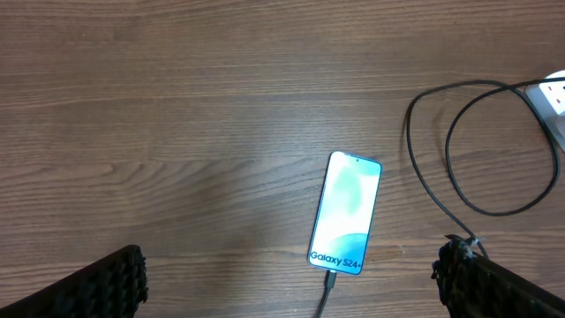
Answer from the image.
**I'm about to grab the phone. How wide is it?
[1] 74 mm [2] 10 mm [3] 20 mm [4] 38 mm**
[1] 74 mm

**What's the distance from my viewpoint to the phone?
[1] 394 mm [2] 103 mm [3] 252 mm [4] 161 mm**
[1] 394 mm

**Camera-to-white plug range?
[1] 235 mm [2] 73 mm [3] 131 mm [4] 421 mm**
[4] 421 mm

